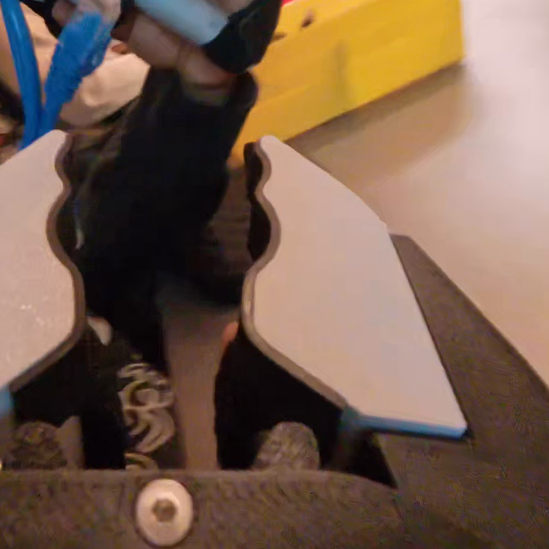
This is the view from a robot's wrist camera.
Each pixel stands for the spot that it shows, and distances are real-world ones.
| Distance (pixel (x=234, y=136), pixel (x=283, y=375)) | 25.9 cm |
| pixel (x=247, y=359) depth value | 7.7 cm |
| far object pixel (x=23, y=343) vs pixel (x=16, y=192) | pixel (x=16, y=192) |
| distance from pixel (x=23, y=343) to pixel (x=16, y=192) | 3.8 cm |
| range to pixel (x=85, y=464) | 24.3 cm |
